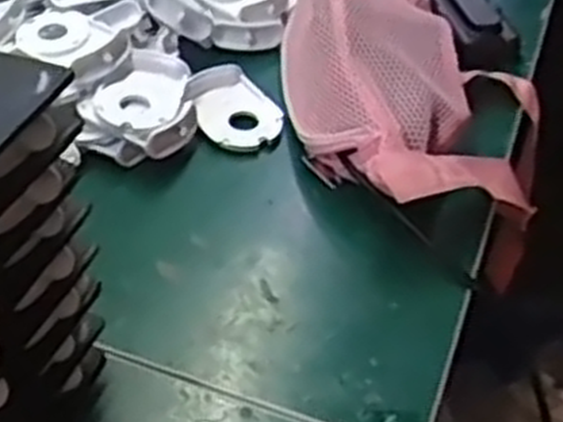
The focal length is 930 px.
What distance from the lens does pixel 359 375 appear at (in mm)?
513

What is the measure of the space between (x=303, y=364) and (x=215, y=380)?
0.049 meters

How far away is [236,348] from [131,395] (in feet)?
0.214

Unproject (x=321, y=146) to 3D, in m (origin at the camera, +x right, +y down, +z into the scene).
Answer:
(0.025, -0.043, 0.621)

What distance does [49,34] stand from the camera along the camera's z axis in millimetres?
665

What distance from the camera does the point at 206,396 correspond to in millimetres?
502

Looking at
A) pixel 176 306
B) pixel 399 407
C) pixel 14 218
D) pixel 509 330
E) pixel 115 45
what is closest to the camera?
pixel 14 218

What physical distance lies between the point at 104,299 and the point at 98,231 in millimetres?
49

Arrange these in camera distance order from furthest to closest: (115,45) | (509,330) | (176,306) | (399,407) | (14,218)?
(509,330) > (115,45) > (176,306) > (399,407) > (14,218)

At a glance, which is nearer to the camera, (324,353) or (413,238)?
(324,353)

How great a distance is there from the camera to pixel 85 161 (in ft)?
2.074

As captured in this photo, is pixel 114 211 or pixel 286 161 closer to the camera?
pixel 114 211

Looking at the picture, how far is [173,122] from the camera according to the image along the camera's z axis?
63.2 cm

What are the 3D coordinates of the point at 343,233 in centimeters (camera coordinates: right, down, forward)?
(3.8, 1.4, 60.7)

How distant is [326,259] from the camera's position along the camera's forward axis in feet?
1.928

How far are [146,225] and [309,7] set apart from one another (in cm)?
20.5

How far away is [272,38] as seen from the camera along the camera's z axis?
0.739 meters

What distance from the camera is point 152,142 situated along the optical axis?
2.026 ft

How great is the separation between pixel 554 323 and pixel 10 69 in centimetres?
96.1

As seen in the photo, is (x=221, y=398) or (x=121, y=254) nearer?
(x=221, y=398)

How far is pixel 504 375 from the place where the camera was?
1220 millimetres

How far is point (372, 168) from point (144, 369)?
0.597 ft

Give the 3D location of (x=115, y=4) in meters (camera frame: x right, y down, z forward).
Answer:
(-0.126, -0.158, 0.692)
